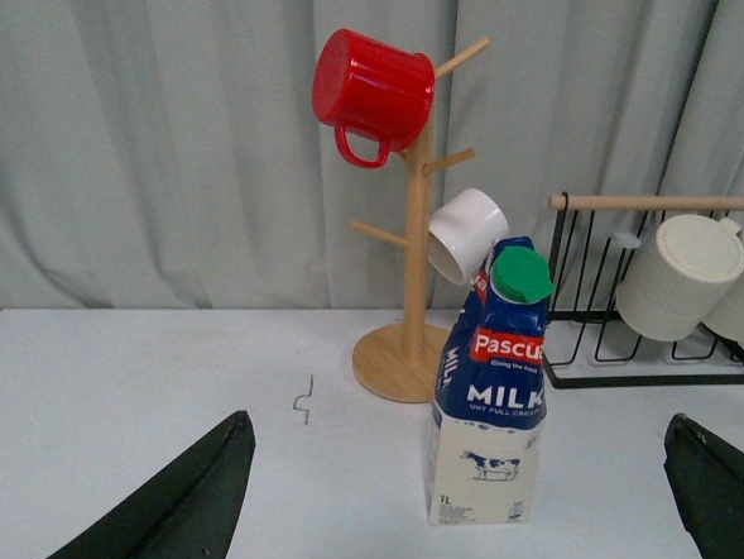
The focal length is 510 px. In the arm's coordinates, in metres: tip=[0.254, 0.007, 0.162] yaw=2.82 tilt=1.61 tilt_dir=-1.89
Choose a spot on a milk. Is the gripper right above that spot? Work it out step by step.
Milk: at (493, 380)
Where the gripper would land: below the image
Gap right in the image ~ 0.046 m
Gap up in the image ~ 0.154 m
Image right, in the arm's axes = (cos(yaw), sin(yaw)) = (cos(2.82), sin(2.82)) = (-0.949, 0.316)
Image up, in the arm's axes = (-sin(yaw), cos(yaw)) = (-0.316, -0.949)
Move = gap right * image right + gap up * image up = 0.046 * (-0.949, 0.316) + 0.154 * (-0.316, -0.949) = (-0.092, -0.132) m
New position = tip + move = (0.254, 0.007) + (-0.092, -0.132) = (0.162, -0.125) m
Length of the move = sqrt((-0.092)**2 + (-0.132)**2) = 0.161 m
Lined up (within 0.02 m)? 0.161 >= 0.02, so no
